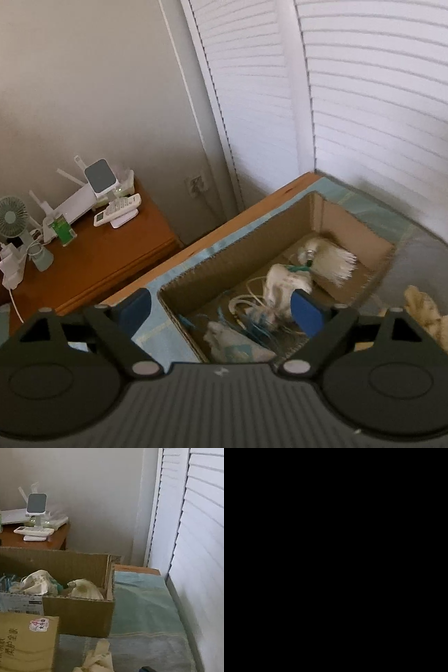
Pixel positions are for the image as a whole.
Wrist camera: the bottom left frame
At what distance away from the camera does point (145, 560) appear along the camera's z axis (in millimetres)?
1063

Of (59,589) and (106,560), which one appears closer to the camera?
(59,589)

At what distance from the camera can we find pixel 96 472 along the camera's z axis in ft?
3.169

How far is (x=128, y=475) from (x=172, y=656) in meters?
0.806

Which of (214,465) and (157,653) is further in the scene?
(214,465)

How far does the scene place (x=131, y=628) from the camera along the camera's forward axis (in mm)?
357

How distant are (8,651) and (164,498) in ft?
2.434

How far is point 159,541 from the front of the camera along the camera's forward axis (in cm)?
87.5

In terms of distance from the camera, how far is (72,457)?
0.940 metres

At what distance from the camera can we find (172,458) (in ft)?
2.422

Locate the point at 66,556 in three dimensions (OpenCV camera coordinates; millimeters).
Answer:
(-76, -6, 423)

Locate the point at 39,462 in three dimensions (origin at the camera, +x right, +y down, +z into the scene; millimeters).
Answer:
(-270, -404, 939)

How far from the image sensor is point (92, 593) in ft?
1.279

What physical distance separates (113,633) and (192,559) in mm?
204

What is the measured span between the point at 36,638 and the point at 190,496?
389mm

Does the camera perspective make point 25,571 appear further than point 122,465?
No

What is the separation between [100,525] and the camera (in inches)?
41.63

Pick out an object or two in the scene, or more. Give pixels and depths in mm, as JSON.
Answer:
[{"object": "yellow tissue pack", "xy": [11, 660], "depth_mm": 205}, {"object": "box", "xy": [75, 614], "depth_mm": 316}]
